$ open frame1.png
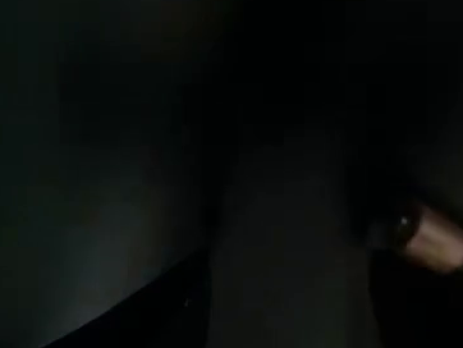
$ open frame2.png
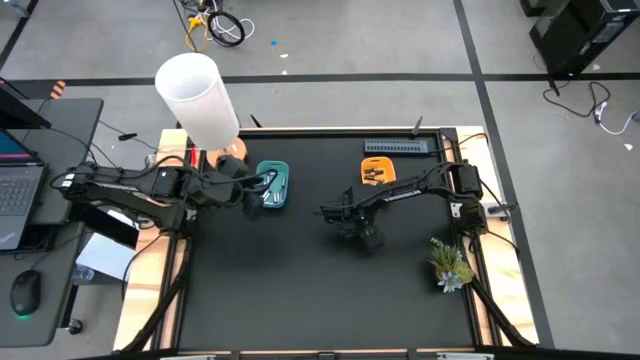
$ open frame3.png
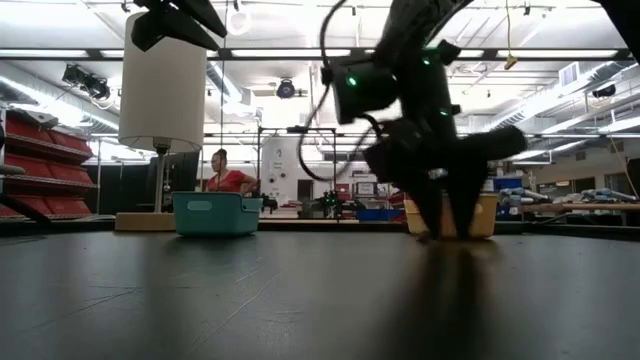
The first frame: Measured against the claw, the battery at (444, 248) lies right.
